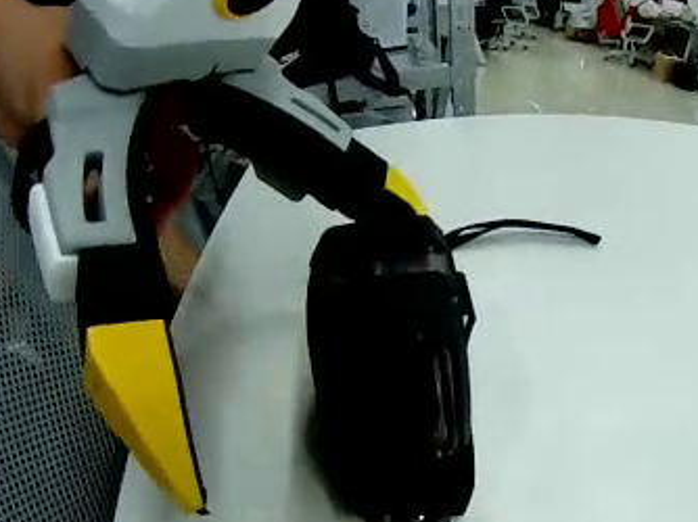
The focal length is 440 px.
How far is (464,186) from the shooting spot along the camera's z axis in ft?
1.067

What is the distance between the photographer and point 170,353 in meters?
0.107

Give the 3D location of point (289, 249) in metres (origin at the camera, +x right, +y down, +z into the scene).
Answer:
(-0.040, -0.008, 0.296)

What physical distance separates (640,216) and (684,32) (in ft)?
15.094

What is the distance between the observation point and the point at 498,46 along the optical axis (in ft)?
13.346

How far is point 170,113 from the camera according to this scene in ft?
0.508

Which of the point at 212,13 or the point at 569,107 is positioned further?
the point at 569,107

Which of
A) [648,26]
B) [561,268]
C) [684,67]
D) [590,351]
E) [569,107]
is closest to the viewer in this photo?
[590,351]

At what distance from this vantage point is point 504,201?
30.1 cm

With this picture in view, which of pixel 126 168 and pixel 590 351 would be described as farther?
pixel 590 351

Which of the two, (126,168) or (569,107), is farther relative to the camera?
(569,107)

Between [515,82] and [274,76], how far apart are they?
3573 mm

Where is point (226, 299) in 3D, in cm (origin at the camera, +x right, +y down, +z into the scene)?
(-7.6, 2.1, 26.7)

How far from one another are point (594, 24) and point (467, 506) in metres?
5.449

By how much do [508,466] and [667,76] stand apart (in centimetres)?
447.6

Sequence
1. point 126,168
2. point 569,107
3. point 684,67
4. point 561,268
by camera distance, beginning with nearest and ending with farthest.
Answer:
point 126,168 → point 561,268 → point 569,107 → point 684,67

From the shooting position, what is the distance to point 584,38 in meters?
4.156

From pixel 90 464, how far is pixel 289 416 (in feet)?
0.382

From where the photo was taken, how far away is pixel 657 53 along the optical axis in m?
3.154

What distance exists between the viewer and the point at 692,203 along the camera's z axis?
0.274 metres

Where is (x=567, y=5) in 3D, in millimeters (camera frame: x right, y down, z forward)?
(2286, -3205, 4163)

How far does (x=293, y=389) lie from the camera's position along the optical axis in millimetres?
199
